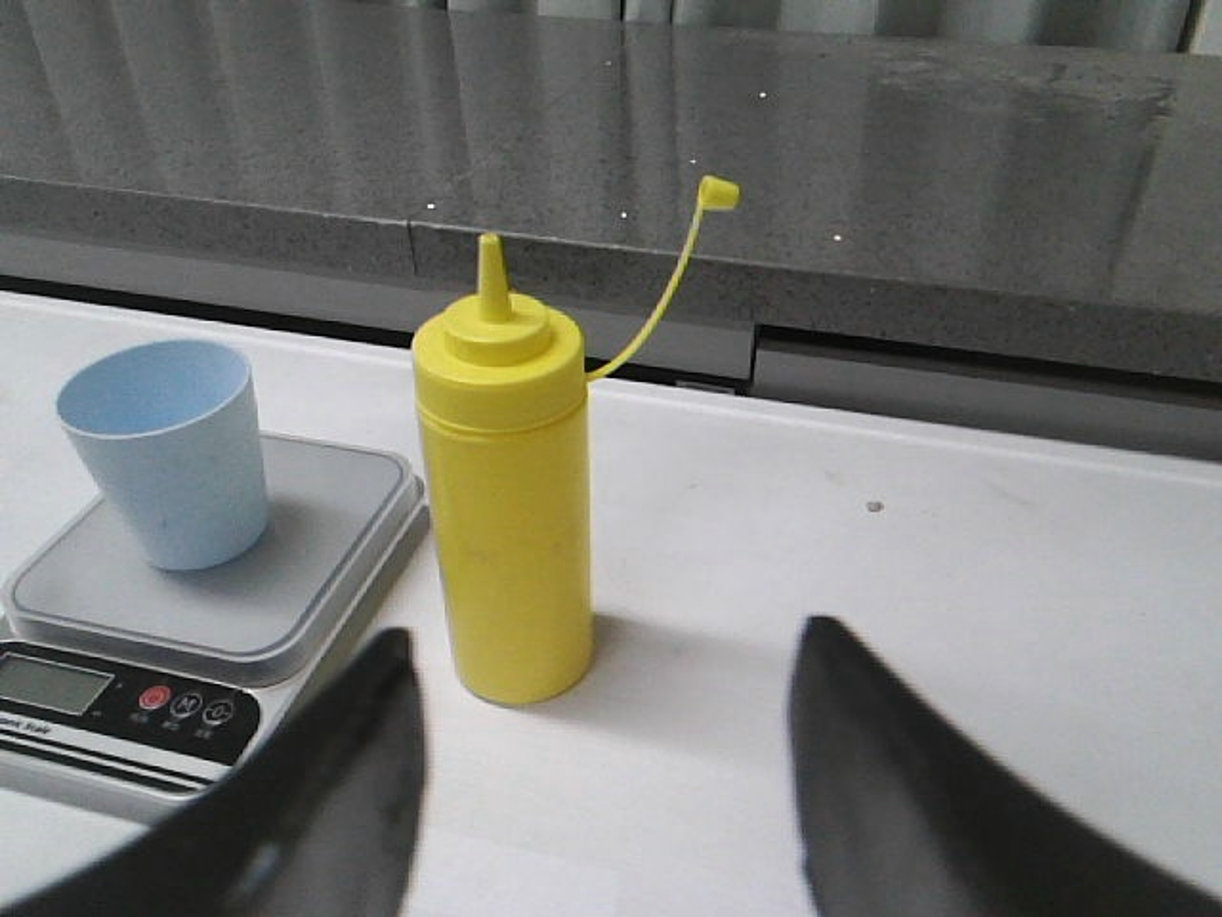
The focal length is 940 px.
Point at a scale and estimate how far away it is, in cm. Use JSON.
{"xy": [146, 677], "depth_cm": 38.0}
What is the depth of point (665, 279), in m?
0.561
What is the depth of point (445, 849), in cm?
35.1
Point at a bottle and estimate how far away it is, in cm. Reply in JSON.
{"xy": [499, 362], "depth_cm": 31.5}
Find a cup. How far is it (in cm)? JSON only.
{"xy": [134, 440], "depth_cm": 35.4}
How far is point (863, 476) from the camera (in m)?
0.532
